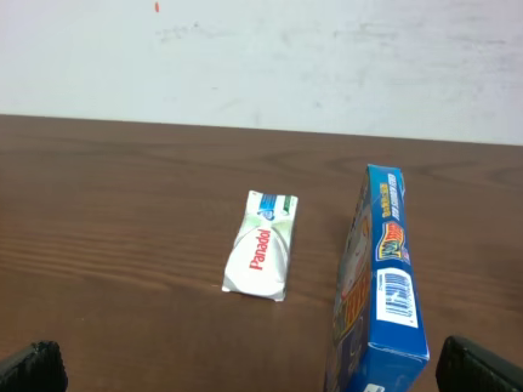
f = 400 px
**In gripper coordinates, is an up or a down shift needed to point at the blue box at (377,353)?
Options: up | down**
down

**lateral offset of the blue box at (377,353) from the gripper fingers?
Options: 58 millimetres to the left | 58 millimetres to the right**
58 millimetres to the right

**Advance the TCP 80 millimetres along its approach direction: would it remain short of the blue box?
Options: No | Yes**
No

